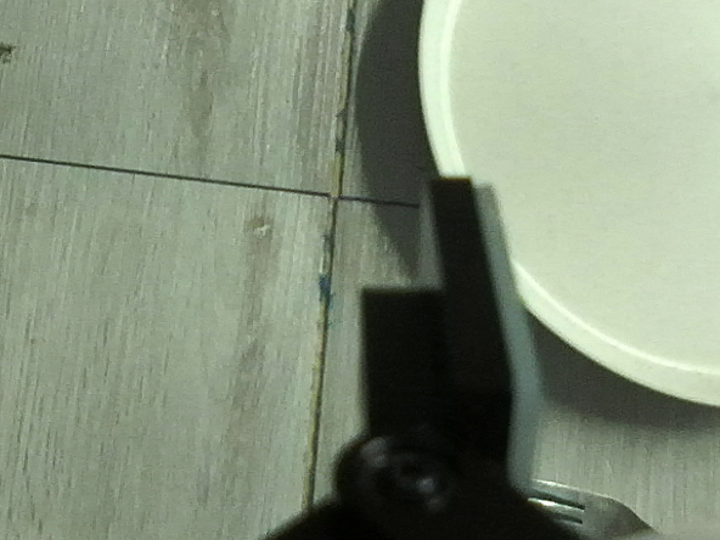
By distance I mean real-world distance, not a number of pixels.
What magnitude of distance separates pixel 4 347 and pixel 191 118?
0.358 feet

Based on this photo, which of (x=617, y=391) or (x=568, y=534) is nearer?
(x=568, y=534)

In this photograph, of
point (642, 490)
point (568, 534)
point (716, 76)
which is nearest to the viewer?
point (568, 534)

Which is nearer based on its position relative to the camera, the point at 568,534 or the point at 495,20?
the point at 568,534

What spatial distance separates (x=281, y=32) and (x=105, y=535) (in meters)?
0.200

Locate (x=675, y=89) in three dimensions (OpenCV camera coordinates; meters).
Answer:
(0.126, -0.072, 0.524)

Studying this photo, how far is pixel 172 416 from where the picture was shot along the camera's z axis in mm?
472

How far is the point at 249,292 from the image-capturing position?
0.485 meters

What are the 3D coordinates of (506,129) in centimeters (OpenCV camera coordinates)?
(5.7, -5.5, 50.9)

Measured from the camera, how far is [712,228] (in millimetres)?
514

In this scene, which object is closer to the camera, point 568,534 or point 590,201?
point 568,534

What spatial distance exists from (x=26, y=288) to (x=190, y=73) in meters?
0.102

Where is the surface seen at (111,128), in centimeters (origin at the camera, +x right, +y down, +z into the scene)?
(-9.3, -5.3, 48.8)

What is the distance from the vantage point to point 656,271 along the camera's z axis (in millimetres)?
507

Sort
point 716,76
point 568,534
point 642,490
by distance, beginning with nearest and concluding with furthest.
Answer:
point 568,534 → point 642,490 → point 716,76

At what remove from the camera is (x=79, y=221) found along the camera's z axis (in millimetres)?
480

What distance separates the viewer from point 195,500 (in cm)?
46.8

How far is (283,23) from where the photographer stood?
19.94 inches

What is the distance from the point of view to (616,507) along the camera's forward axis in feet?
1.608

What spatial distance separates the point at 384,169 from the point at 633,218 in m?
0.098

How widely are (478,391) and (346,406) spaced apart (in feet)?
1.229

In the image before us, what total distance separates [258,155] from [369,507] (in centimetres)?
39.9

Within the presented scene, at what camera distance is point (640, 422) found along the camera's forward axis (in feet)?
1.633
